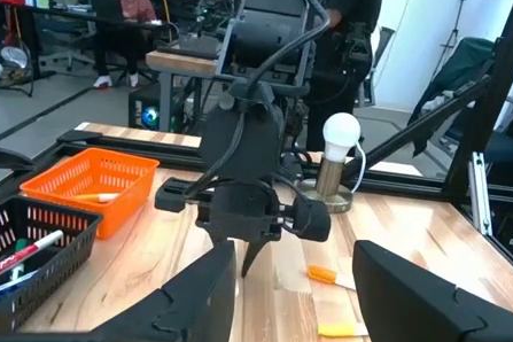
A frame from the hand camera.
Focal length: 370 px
Tell me whether the yellow marker at column 334, row 329 is left or right of the end effector. Answer: right
In the picture from the camera on the wrist, what's the up/down difference between the yellow marker at column 334, row 329 and the gripper's direction line, in inches? Positive means up. Answer: -7.9
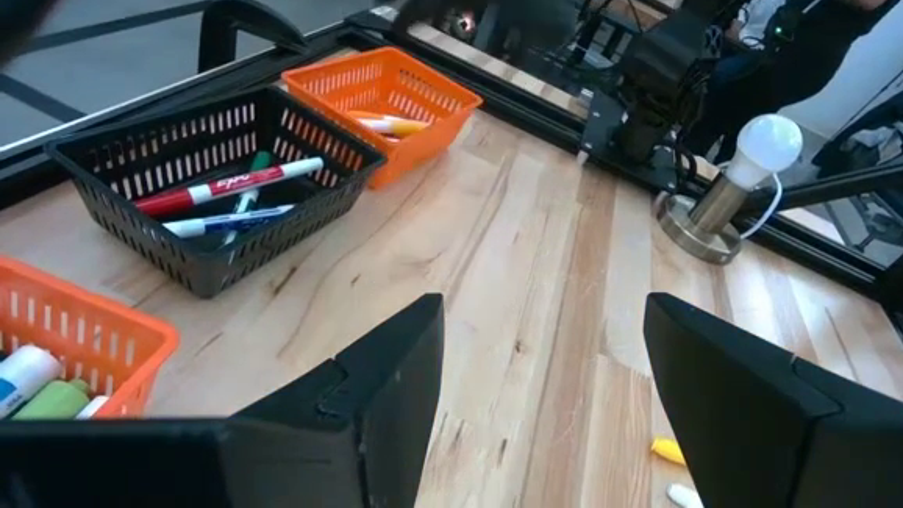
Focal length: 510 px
Tell me whether the marker at column 175, row 200 is left or right of the end effector. Answer: left
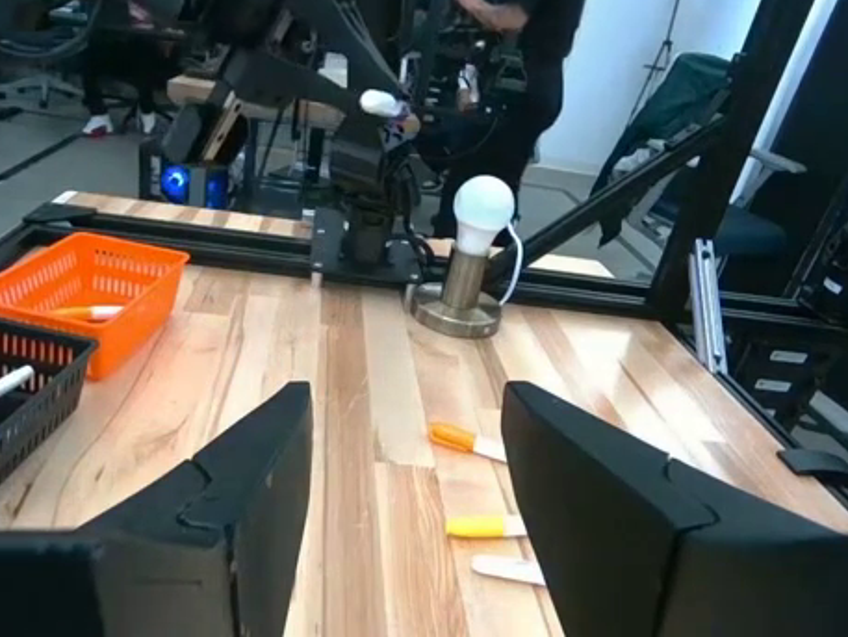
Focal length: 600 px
Tell me whether the white-capped marker at column 509, row 569 is left or right of the end effector. Answer: right
